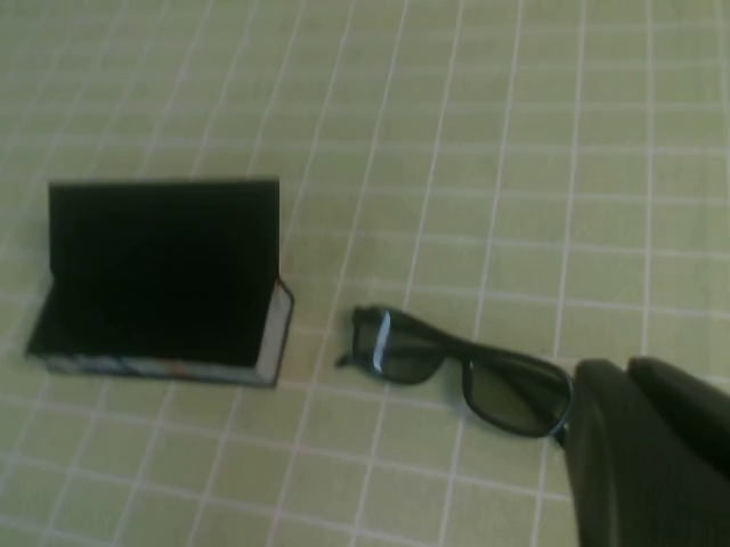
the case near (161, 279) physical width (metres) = 0.161
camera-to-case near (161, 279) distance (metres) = 0.455
